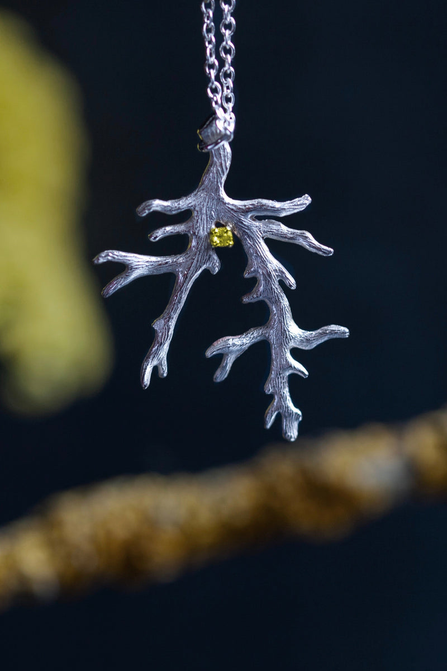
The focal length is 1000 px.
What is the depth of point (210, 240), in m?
0.12
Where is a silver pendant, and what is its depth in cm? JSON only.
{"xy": [207, 258], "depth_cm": 12.2}
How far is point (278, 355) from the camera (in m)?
0.13
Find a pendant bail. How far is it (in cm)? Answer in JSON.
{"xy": [215, 131], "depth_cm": 11.6}
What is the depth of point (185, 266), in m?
0.12
